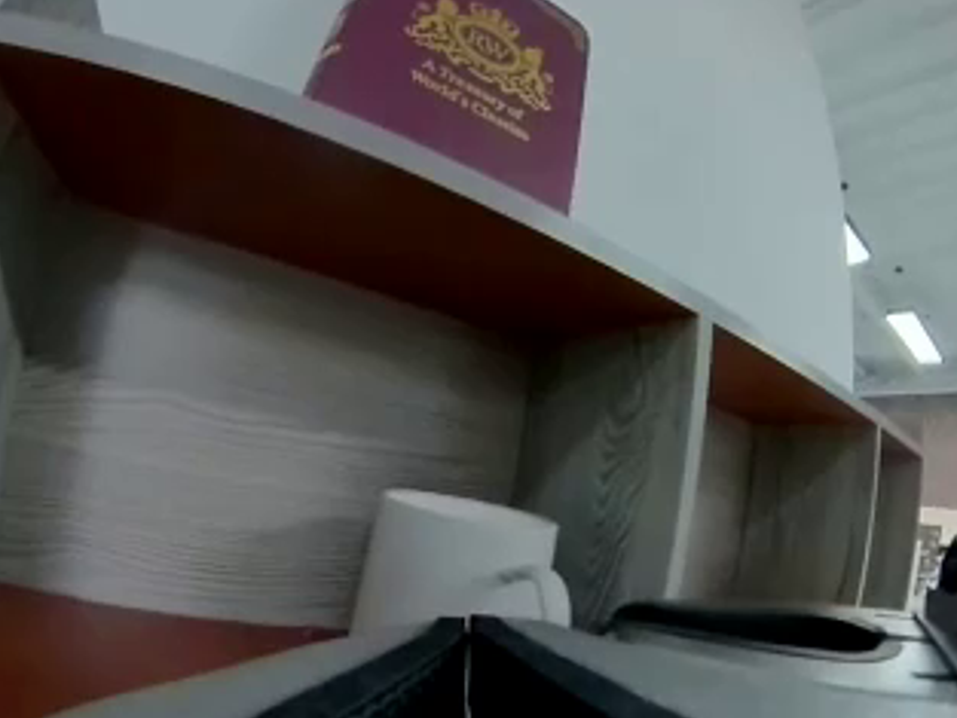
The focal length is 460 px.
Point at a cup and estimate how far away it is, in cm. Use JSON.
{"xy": [444, 554], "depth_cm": 16.7}
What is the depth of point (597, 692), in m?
0.067
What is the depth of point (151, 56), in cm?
10.0
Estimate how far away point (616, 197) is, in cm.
37.1
